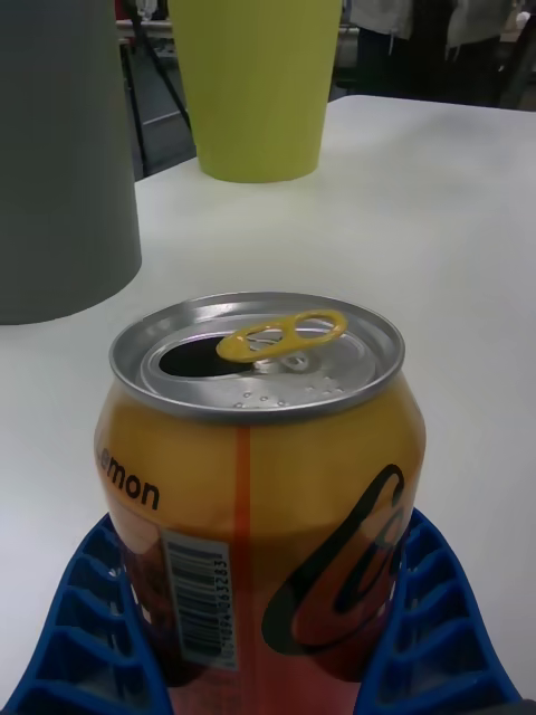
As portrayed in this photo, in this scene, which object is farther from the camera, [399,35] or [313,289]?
[399,35]

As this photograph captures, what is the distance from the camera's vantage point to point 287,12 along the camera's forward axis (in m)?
0.415

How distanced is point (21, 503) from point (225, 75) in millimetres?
444

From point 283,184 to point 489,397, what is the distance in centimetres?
37.5

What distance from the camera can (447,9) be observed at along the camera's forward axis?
4.045 feet

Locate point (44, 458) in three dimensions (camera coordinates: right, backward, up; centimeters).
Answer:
(-11.4, -22.5, -5.1)

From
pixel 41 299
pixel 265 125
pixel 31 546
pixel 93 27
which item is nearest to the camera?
pixel 31 546

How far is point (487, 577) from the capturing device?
6.99 inches

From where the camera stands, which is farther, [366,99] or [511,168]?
[366,99]

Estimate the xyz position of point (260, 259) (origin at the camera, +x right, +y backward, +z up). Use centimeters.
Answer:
(-0.5, -38.4, 8.8)

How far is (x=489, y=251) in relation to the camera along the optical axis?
1.285ft

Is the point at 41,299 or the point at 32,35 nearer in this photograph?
the point at 32,35

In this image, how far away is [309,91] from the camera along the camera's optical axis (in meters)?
0.481

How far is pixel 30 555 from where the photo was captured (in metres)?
0.186

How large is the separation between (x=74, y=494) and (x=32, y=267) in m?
0.162

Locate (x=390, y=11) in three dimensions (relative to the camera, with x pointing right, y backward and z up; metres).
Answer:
(0.375, -1.315, 1.054)

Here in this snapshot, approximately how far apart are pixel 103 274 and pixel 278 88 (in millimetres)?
296

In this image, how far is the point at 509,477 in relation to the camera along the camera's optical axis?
0.214m

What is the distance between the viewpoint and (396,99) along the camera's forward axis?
88.4 cm

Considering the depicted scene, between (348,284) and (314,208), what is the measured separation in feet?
0.520

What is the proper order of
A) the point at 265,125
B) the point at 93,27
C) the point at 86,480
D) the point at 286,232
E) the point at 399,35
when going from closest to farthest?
the point at 86,480, the point at 93,27, the point at 286,232, the point at 265,125, the point at 399,35

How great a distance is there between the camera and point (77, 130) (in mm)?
260

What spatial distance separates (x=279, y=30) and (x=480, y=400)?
40.0 cm
